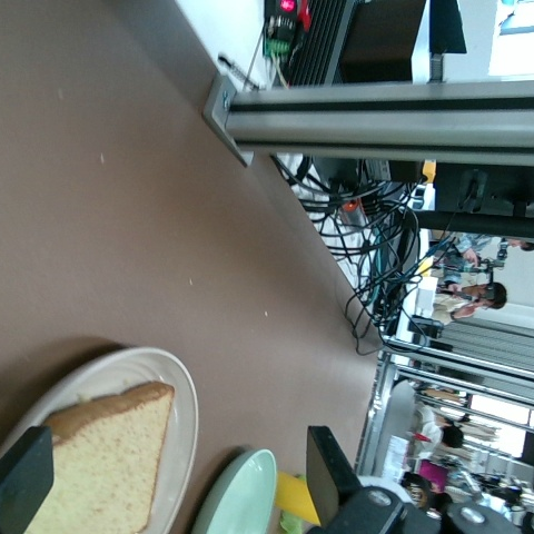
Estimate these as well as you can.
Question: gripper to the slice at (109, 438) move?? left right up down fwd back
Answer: left: 5.2 centimeters, down: 5.2 centimeters, forward: 10.2 centimeters

